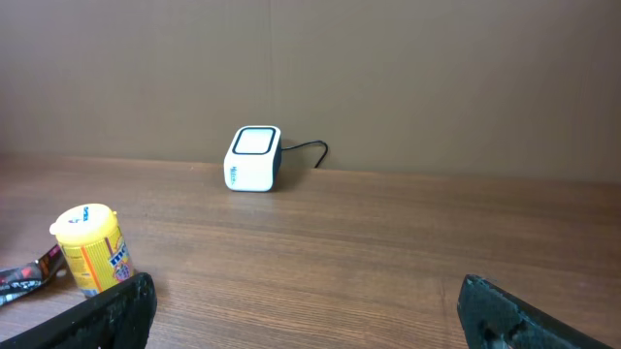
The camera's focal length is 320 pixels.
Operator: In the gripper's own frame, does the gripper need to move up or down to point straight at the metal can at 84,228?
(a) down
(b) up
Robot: (a)
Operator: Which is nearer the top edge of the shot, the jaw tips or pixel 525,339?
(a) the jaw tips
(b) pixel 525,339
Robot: (a)
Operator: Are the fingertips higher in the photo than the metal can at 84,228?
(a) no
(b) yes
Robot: (a)
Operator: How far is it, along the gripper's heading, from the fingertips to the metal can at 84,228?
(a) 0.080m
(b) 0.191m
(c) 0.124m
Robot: (b)
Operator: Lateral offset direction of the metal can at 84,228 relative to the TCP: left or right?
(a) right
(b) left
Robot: (b)
